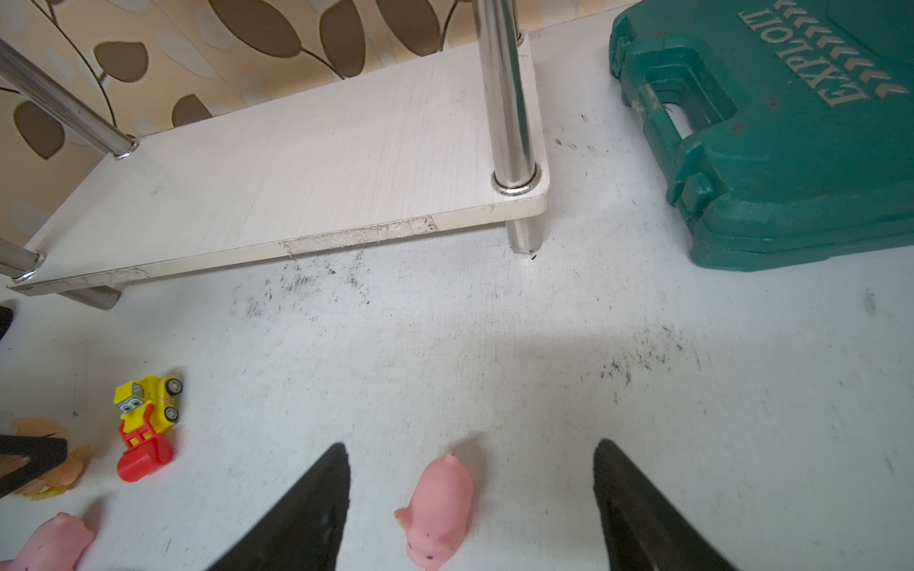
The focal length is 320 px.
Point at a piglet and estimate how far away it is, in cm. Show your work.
Location: (433, 518)
Endpoints: (413, 493), (465, 530)
Size in the image = √((465 − 413)² + (530 − 493)²) = 64 px
True size ≈ 3.2 cm
Depth = focal length × true size / size in the image = 320 × 3.2 / 64 = 16.0 cm
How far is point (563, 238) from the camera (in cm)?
25.6
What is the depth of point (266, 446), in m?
0.234
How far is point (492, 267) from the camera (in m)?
0.260
